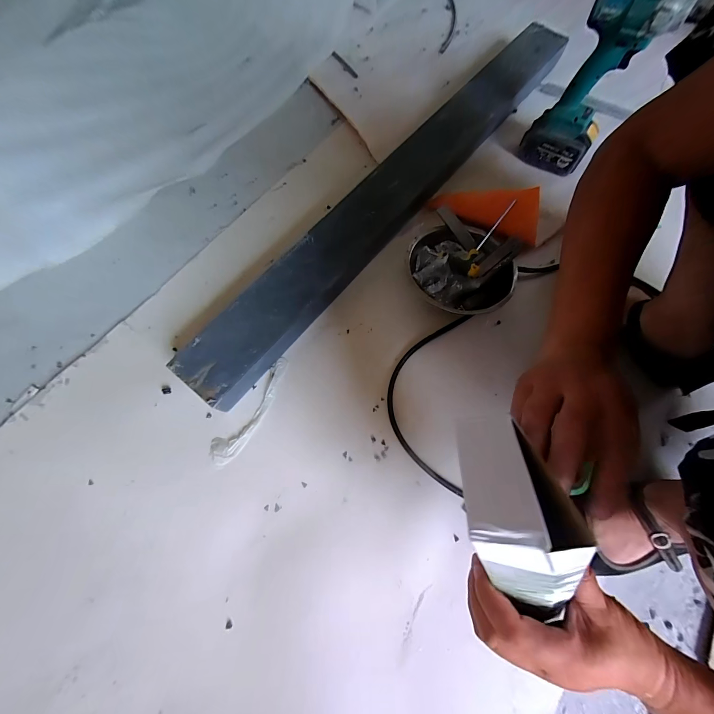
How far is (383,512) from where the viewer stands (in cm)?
44.1

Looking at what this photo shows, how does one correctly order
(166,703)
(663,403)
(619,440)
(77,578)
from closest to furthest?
(619,440) → (166,703) → (77,578) → (663,403)

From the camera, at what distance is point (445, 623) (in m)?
0.390

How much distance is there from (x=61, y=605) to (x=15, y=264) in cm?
57.5

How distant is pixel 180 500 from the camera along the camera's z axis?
0.447m

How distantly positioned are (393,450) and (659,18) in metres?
0.715

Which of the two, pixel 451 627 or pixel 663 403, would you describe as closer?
pixel 451 627

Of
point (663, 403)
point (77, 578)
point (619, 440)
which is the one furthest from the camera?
point (663, 403)

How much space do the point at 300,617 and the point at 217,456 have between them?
0.240 m

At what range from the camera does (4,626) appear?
390 millimetres

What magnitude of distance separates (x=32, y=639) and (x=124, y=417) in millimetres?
280

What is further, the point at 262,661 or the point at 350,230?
the point at 350,230

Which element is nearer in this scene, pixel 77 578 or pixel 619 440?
pixel 619 440

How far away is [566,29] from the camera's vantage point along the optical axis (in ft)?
2.976

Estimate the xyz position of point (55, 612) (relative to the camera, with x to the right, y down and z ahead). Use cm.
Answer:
(-38.9, 33.0, 39.8)

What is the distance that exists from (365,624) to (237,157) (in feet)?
3.094

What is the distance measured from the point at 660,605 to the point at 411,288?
1.831 ft

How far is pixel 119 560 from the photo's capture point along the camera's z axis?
421 millimetres

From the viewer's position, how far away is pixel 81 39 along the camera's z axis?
2.454 ft

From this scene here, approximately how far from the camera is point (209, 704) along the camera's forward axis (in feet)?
1.200

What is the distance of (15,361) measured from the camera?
53.7 centimetres

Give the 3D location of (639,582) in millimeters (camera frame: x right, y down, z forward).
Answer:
(374, 299, 409)

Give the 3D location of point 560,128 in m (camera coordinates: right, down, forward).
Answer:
(0.389, -0.439, 0.591)
